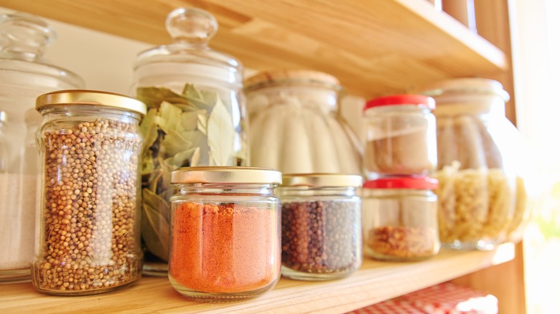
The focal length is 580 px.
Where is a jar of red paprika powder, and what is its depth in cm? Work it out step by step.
Location: (225, 232)
Opposite edges: (220, 301), (229, 168)
Span in pixels = √((229 - 220)² + (301 - 168)²) = 133 px
True span ≈ 8.3 cm
Distance = focal length · true span / span in pixels = 580 · 8.3 / 133 = 36.2 cm
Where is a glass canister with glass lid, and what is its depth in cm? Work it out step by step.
Location: (185, 120)
Opposite edges: (157, 274), (202, 10)
Span in pixels = √((202 - 157)² + (274 - 10)²) = 268 px
True span ≈ 20.4 cm
Distance = focal length · true span / span in pixels = 580 · 20.4 / 268 = 44.1 cm
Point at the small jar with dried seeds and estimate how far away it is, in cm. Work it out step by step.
Location: (87, 192)
Opposite edges: (85, 294), (90, 90)
Span in pixels = √((90 - 85)² + (294 - 90)²) = 204 px
True span ≈ 12.8 cm
Distance = focal length · true span / span in pixels = 580 · 12.8 / 204 = 36.4 cm
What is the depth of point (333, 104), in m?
0.585
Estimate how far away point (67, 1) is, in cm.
45.8
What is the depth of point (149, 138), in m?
0.430
